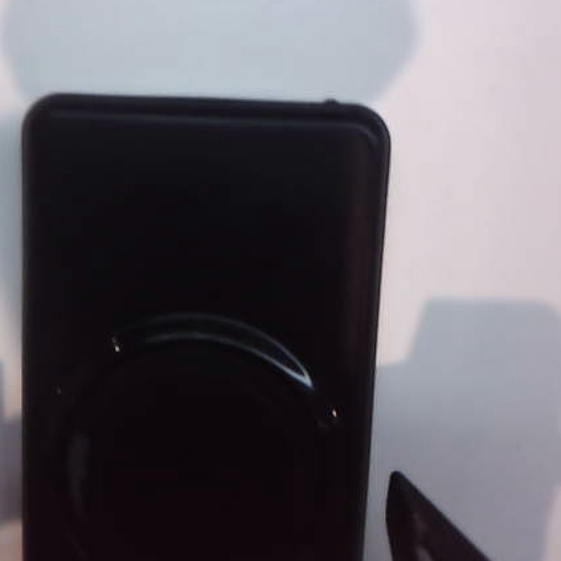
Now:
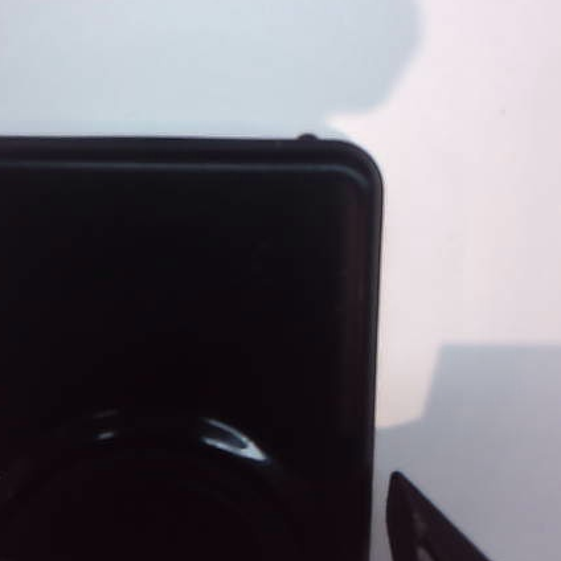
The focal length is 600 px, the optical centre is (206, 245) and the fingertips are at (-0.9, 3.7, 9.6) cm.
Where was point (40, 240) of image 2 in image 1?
[116, 177]
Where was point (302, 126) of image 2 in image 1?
[325, 94]
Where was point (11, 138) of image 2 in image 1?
[94, 95]
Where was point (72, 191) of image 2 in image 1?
[142, 138]
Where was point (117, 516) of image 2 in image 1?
[164, 404]
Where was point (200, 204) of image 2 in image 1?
[241, 152]
